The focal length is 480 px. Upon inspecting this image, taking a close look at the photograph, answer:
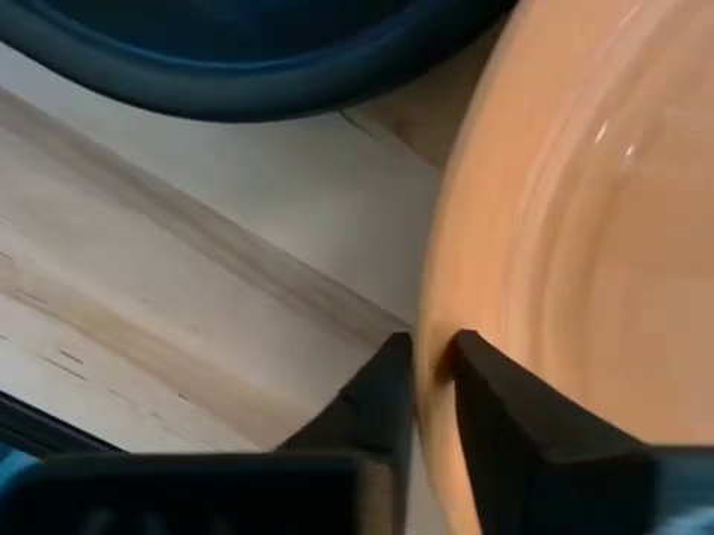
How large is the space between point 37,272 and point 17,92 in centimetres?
4.7

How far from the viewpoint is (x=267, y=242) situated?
0.12 meters

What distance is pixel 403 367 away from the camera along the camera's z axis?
0.275 feet

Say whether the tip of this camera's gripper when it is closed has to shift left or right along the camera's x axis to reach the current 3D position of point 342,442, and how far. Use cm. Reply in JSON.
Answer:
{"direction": "left", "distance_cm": 2.0}

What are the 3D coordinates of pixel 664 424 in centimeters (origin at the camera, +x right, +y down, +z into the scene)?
(8.3, 4.3, 12.4)

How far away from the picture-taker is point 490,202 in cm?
9.5

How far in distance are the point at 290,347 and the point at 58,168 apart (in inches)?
2.83

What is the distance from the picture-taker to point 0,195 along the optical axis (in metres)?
0.13

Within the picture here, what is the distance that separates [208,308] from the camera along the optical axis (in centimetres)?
13.2

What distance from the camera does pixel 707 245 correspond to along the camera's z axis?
0.342 ft

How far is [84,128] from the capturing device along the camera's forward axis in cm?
11.5

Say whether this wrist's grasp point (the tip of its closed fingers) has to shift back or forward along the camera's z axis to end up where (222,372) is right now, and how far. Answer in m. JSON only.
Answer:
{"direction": "forward", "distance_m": 0.033}

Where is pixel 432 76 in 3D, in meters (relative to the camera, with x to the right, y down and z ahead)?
(0.016, -0.039, 0.099)

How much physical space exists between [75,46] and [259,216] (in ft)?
0.16

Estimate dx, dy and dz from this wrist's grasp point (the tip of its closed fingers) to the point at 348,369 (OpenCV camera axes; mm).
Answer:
(-20, 9, 26)

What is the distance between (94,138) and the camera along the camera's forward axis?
11.6 centimetres

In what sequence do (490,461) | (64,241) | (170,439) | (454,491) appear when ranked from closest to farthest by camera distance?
(490,461)
(454,491)
(64,241)
(170,439)

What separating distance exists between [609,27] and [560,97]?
1.4cm

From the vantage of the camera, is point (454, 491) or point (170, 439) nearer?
point (454, 491)

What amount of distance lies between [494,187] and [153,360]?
107 millimetres

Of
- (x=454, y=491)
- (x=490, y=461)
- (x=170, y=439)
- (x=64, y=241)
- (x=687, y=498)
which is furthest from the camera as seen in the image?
(x=170, y=439)

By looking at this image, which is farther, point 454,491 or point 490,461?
point 454,491

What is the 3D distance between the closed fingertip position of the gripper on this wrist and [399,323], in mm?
18

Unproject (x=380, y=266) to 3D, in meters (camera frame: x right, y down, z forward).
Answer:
(0.006, 0.000, 0.118)

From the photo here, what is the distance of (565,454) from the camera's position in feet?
0.18

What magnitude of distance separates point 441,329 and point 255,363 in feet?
0.21

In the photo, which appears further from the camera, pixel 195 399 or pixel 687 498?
pixel 195 399
